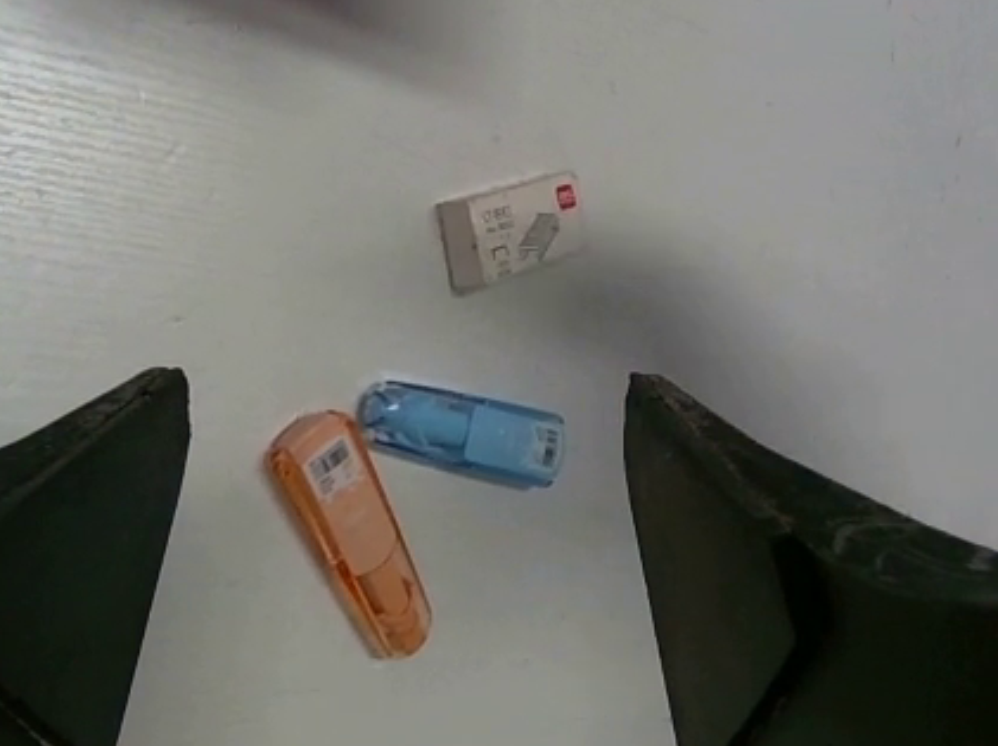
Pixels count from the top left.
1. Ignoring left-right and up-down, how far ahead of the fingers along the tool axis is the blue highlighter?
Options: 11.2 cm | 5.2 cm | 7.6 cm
7.6 cm
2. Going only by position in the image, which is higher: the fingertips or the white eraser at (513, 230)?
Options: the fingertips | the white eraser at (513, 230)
the white eraser at (513, 230)
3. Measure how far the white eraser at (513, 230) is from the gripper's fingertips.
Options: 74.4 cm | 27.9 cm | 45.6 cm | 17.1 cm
17.1 cm
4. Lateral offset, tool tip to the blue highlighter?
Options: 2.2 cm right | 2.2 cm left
2.2 cm right
